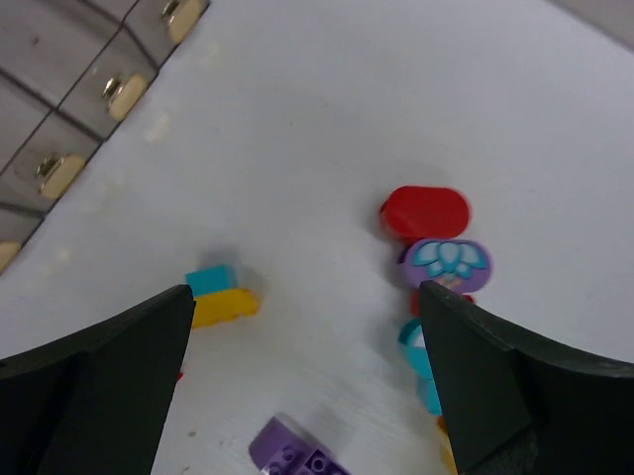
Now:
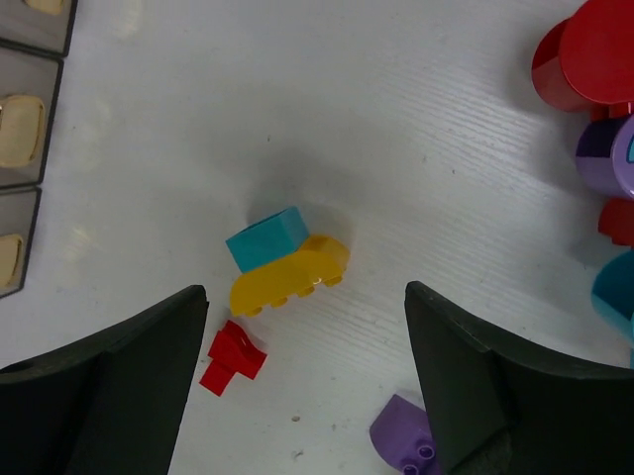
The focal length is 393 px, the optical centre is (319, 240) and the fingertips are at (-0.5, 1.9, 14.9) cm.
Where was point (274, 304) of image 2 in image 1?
[209, 323]
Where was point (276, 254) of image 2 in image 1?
[217, 288]
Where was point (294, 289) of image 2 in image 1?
[225, 313]
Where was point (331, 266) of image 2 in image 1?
[250, 304]
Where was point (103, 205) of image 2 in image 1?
[91, 239]
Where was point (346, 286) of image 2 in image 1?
[256, 322]
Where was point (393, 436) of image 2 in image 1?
[268, 453]
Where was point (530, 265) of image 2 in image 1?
[371, 328]
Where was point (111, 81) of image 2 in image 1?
[131, 163]
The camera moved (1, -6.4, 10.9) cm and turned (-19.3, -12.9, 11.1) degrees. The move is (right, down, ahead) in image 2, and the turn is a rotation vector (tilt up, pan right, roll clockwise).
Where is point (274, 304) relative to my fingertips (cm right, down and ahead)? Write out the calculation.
Same point in image 1: (209, 323)
Lens distortion: small
Without the rotation = (209, 323) rotated by (19.3, 12.9, -11.1) degrees = (306, 199)
Parallax in y = 199 − 304 = -105 px
Pixels from centre = 199 − 240 = -41 px
Depth = (focal length × move down − pixels from centre × move ahead) ÷ parallax = (393 × (-6.4) − (-41) × 10.9) ÷ (-105) = (-2515.2 − (-446.9)) ÷ (-105) = -2068.3 ÷ (-105) = 19.7 cm
Right of the camera = (x − centre x) × depth ÷ focal length = (274 − 319) × 19.7 ÷ 393 = -2.3 cm
Down from the camera = (y − centre y) × depth ÷ focal length = (304 − 240) × 19.7 ÷ 393 = 3.2 cm
Offset = (right, down, depth) − fingertips = (-2.3, 3.2, 19.7) − (-0.5, 1.9, 14.9) = (-1.8, 1.3, 4.8) cm
Between the fingers? no
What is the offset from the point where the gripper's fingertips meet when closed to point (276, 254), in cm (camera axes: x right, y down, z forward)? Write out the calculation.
Same point in image 1: (217, 288)
Lens distortion: small
Without the rotation = (217, 288) rotated by (19.3, 12.9, -11.1) degrees = (305, 165)
Parallax in y = 165 − 254 = -89 px
Pixels from centre = 165 − 240 = -75 px
Depth = (focal length × move down − pixels from centre × move ahead) ÷ parallax = (393 × (-6.4) − (-75) × 10.9) ÷ (-89) = (-2515.2 − (-817.5)) ÷ (-89) = -1697.7 ÷ (-89) = 19.1 cm
Right of the camera = (x − centre x) × depth ÷ focal length = (276 − 319) × 19.1 ÷ 393 = -2.1 cm
Down from the camera = (y − centre y) × depth ÷ focal length = (254 − 240) × 19.1 ÷ 393 = 0.7 cm
Offset = (right, down, depth) − fingertips = (-2.1, 0.7, 19.1) − (-0.5, 1.9, 14.9) = (-1.6, -1.2, 4.2) cm
Between the fingers? no
